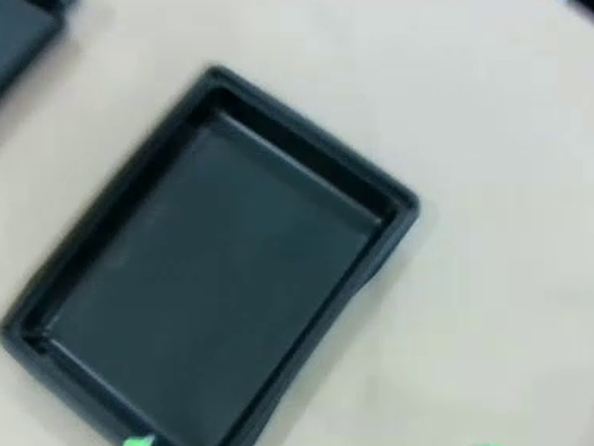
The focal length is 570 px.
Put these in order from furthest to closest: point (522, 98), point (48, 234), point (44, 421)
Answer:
point (522, 98)
point (48, 234)
point (44, 421)

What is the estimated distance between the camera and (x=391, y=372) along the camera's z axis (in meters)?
0.286

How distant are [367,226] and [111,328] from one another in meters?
0.149

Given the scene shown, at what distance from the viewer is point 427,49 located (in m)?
0.343

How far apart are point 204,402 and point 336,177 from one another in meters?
0.138

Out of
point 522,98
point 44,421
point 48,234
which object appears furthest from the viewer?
point 522,98

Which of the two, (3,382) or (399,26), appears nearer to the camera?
(3,382)

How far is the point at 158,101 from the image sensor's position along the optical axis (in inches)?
12.85

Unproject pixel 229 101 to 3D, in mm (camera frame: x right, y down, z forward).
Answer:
(-38, -68, 309)

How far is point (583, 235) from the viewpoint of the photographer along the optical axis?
0.311 m

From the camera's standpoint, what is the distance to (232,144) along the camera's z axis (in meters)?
0.317

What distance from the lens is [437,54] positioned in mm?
342

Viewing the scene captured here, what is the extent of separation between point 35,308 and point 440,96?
10.25 inches

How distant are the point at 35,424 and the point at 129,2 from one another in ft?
0.886

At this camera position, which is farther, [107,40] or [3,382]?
[107,40]

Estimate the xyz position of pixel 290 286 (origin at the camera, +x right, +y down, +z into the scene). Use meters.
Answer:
(-0.003, 0.033, 0.295)

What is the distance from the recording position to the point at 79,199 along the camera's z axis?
1.012ft

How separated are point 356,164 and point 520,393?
0.153 metres

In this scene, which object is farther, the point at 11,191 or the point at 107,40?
the point at 107,40

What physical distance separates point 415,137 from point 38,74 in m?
0.240

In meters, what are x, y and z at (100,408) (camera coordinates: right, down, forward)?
(-0.096, 0.088, 0.251)

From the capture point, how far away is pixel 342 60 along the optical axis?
1.107 ft

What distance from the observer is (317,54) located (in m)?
0.338
